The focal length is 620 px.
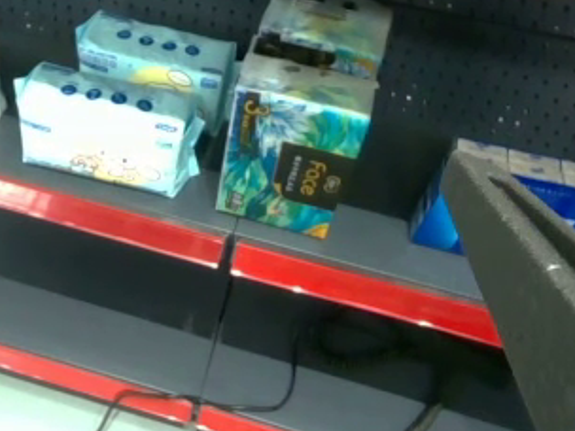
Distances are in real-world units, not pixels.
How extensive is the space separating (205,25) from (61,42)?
22.8 cm

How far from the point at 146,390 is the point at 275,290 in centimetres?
29.1

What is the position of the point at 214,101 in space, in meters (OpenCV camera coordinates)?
(-0.090, -0.141, 0.756)

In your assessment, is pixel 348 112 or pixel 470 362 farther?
pixel 470 362

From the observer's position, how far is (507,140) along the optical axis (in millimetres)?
902

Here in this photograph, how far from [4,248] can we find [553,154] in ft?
2.873

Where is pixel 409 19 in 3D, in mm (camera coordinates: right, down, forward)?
(144, -238, 785)

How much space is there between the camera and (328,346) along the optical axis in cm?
107.5

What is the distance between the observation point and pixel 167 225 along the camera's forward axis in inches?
27.93

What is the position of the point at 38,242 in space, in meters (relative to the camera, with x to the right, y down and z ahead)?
(-0.449, 0.052, 1.062)

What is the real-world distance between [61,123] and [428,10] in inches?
17.92

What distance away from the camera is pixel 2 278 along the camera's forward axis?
1.007 m

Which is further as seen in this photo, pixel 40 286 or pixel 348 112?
pixel 40 286

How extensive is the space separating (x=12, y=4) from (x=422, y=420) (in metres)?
0.887

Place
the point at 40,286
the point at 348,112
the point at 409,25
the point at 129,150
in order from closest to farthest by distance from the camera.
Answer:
the point at 348,112
the point at 129,150
the point at 409,25
the point at 40,286

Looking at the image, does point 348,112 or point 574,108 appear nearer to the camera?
point 348,112

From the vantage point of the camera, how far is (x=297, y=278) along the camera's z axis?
724mm

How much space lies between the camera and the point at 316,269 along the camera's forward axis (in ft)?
2.360

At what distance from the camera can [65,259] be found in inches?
41.62

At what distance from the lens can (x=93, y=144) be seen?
2.240 feet

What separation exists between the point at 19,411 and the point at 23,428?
0.100 ft

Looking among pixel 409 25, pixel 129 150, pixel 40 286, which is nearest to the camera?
pixel 129 150

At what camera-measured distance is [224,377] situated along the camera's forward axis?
1.001 m
